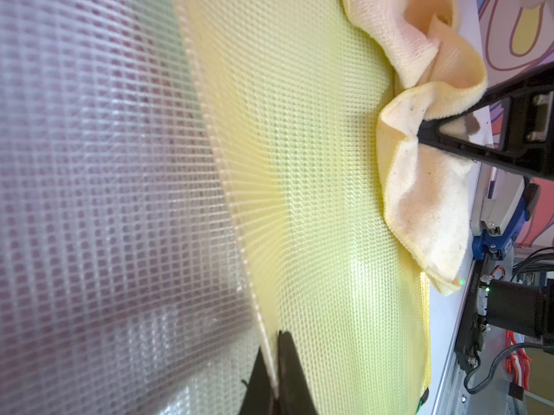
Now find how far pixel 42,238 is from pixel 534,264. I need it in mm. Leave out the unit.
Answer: 626
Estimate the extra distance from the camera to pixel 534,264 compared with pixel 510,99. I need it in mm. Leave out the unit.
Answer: 256
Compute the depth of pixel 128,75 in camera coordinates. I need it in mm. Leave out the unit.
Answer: 67
